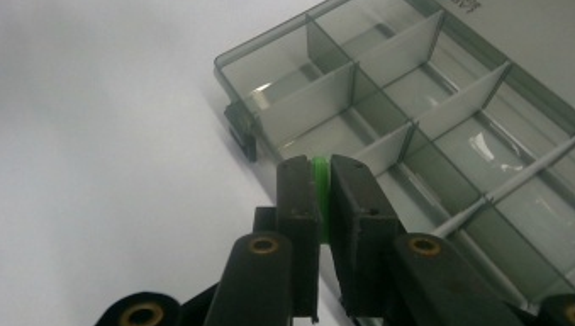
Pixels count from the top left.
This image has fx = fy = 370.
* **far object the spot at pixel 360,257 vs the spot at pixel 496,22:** the spot at pixel 496,22
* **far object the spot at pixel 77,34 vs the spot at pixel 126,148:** the spot at pixel 77,34
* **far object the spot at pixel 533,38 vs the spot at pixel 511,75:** the spot at pixel 533,38
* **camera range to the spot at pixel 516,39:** 0.25 meters
